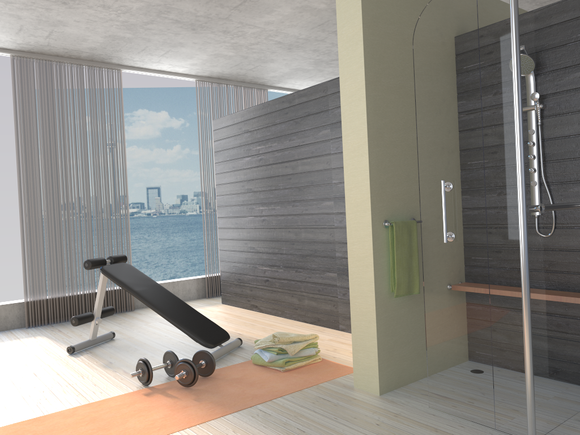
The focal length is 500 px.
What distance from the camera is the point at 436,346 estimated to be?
8.25 feet

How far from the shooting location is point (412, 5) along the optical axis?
120 inches

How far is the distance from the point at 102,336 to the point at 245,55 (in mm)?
3220

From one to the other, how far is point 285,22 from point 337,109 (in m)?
1.04

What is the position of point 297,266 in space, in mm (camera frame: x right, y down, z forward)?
(67, 461, 4731)

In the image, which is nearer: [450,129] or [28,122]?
[450,129]

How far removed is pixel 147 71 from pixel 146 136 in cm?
2963

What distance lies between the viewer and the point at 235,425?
2500mm

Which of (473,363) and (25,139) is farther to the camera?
(25,139)

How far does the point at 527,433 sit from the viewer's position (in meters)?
2.17

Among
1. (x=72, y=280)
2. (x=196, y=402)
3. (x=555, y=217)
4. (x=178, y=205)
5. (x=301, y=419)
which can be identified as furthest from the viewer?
(x=178, y=205)

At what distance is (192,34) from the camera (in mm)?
4757

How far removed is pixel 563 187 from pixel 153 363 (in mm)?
2853

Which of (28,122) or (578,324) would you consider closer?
(578,324)

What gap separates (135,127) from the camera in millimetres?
33950

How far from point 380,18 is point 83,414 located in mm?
2748

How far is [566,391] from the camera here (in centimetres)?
234

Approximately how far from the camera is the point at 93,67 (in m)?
5.46

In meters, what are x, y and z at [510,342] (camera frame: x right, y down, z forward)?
(0.97, 0.55, 2.21)

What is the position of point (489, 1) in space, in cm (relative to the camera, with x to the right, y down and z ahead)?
(88, -95, 221)

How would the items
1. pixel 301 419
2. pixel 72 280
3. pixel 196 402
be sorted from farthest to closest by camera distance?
1. pixel 72 280
2. pixel 196 402
3. pixel 301 419

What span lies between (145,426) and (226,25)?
11.4 feet

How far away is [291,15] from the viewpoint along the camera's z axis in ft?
14.5
